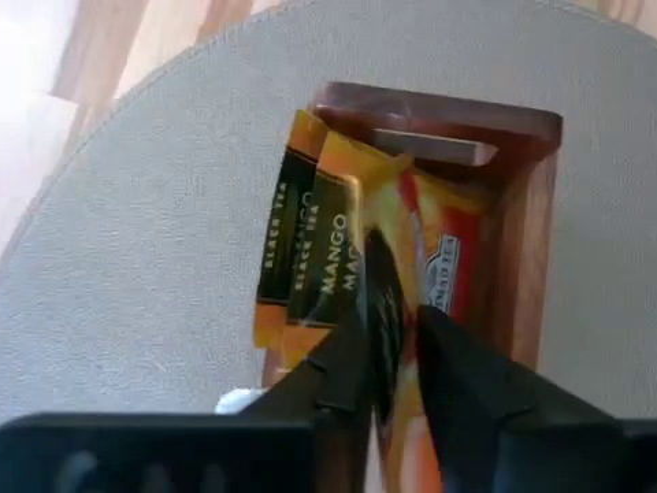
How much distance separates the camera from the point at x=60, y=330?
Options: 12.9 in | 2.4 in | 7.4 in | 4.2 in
7.4 in
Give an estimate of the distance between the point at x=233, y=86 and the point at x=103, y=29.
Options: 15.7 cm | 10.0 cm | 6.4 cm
6.4 cm
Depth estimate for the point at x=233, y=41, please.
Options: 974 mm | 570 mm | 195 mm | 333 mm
195 mm
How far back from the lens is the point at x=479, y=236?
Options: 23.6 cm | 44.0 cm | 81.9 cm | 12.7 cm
12.7 cm
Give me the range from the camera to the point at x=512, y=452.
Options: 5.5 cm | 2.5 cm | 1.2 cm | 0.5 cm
5.5 cm
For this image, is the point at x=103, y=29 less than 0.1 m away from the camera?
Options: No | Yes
No
